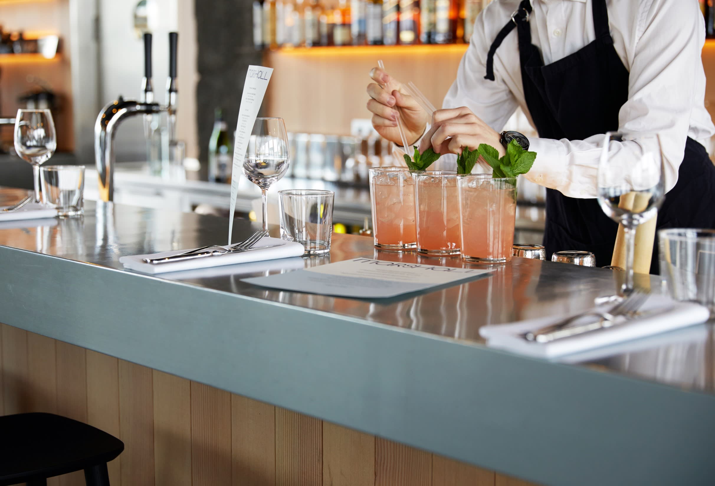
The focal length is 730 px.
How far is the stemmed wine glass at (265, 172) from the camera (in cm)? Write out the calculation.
Edge pixels: (280, 118), (265, 230)
Real size: about 18.2 cm
Apparent size = sqrt((280 - 265)^2 + (230 - 118)^2) = 113 px
Depth = focal length * real size / apparent size = 730 * 18.2 / 113 = 117.6 cm
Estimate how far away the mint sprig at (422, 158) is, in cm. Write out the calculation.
Edge pixels: (403, 156), (440, 156)
Real size: about 5.6 cm
Apparent size = 440 - 403 = 37 px
Depth = focal length * real size / apparent size = 730 * 5.6 / 37 = 110.5 cm
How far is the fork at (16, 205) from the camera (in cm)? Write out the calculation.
Edge pixels: (0, 211), (32, 195)
Real size: about 7.5 cm
Apparent size = sqrt((32 - 0)^2 + (211 - 195)^2) = 36 px
Depth = focal length * real size / apparent size = 730 * 7.5 / 36 = 152.1 cm
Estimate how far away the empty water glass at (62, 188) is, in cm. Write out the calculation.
Edge pixels: (62, 165), (62, 216)
Real size: about 10.4 cm
Apparent size = 216 - 165 = 51 px
Depth = focal length * real size / apparent size = 730 * 10.4 / 51 = 148.9 cm
